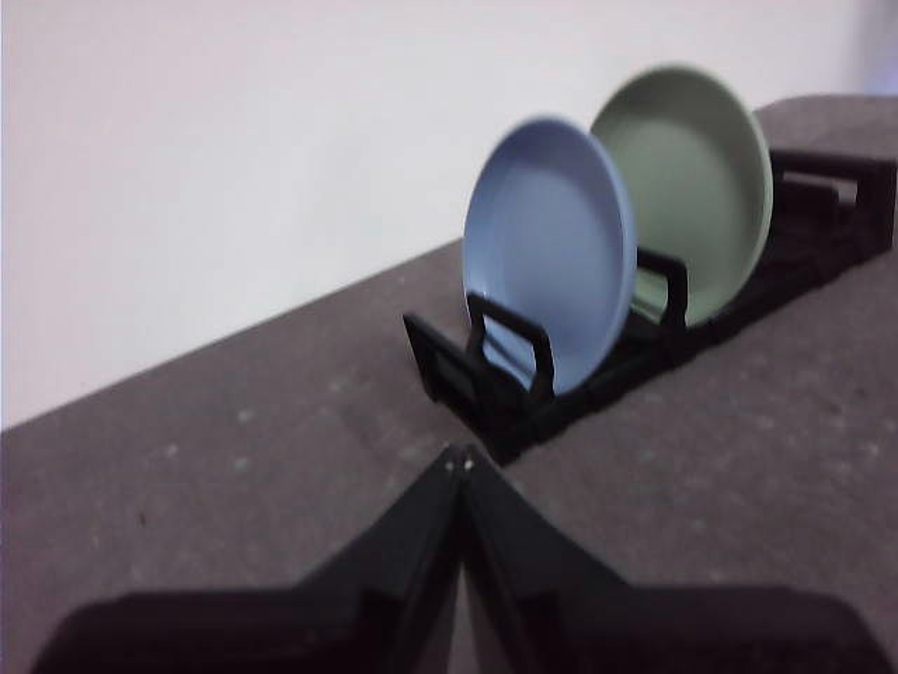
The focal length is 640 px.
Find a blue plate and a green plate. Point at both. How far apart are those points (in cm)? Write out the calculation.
Blue plate: at (550, 230), depth ≈ 46.5 cm
Green plate: at (684, 141), depth ≈ 48.2 cm
Gap across the image ≈ 12.4 cm
Depth gap = 48.2 - 46.5 = 1.7 cm
Straight-line distance = √(gap across the image² + depth gap²) = √(12.4² + 1.7²) = 12.5 cm
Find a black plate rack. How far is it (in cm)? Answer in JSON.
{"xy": [834, 200], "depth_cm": 52.6}
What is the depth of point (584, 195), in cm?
42.7
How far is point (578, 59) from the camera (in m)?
0.825
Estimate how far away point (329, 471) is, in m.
0.466
